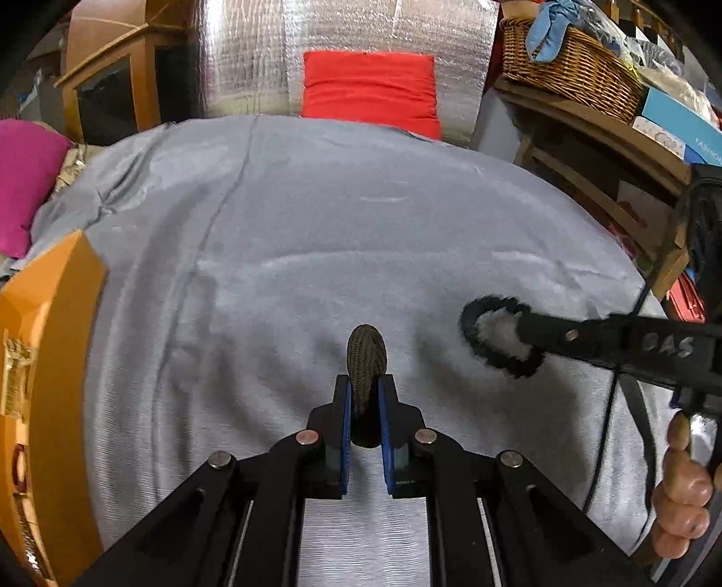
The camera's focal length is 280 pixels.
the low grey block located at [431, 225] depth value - not found
